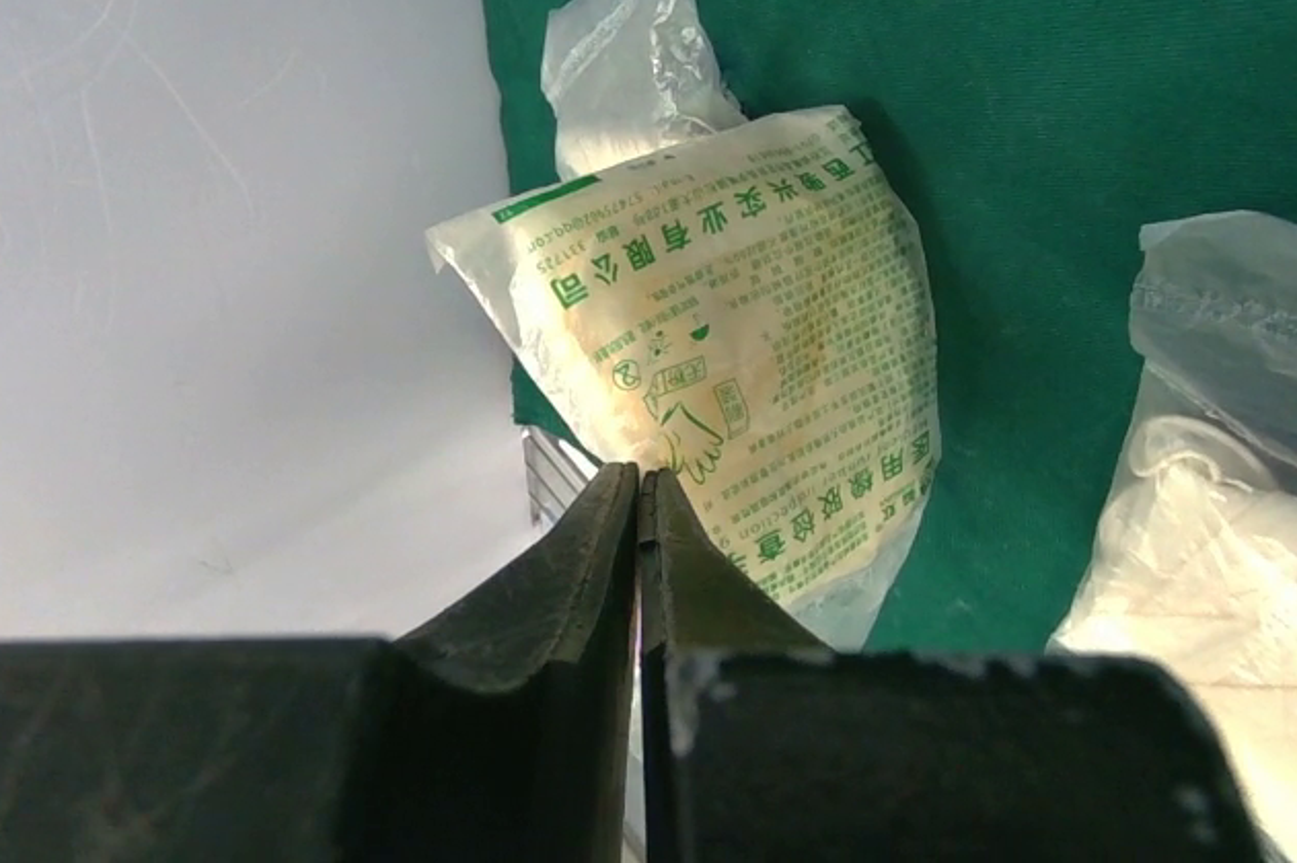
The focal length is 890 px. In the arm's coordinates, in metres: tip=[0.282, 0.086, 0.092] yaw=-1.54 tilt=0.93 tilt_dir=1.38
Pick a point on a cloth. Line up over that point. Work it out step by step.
Cloth: pixel (1127, 52)
Going straight down, the gripper lands at: (760, 417)
Offset right in the picture: about 0.020 m
Offset up in the picture: about 0.061 m
Picture right, in the arm's axes = (cos(yaw), sin(yaw)) = (cos(-1.54), sin(-1.54)) = (0.031, -1.000)
Picture up, in the arm's axes = (-sin(yaw), cos(yaw)) = (1.000, 0.031)
Move = offset right * picture right + offset up * picture up = 0.020 * (0.031, -1.000) + 0.061 * (1.000, 0.031) = (0.062, -0.018) m
New position = tip + move = (0.282, 0.086) + (0.062, -0.018) = (0.344, 0.068) m
Distance to move = sqrt(0.062^2 + (-0.018)^2) = 0.065 m
Already lined up (within 0.02 m)? 0.065 >= 0.02, so no
